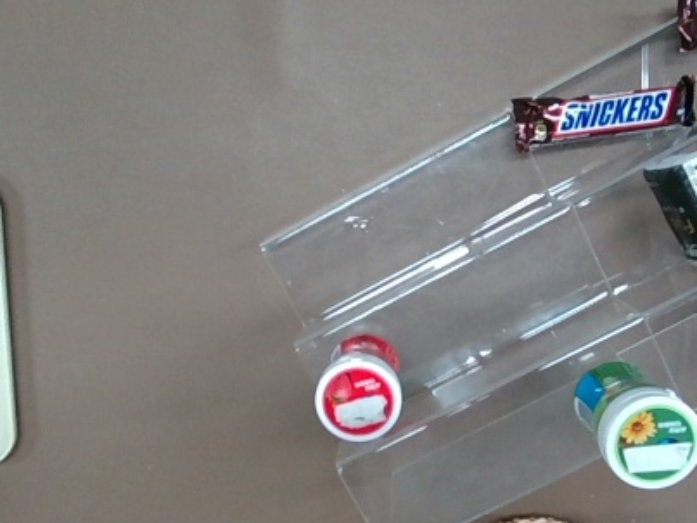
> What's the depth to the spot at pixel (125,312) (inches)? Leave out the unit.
23.7
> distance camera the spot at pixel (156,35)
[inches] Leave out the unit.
22.7
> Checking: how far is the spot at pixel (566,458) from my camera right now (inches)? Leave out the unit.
19.2
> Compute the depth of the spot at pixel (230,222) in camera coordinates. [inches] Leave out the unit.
23.0
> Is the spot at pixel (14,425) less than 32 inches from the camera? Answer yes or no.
yes
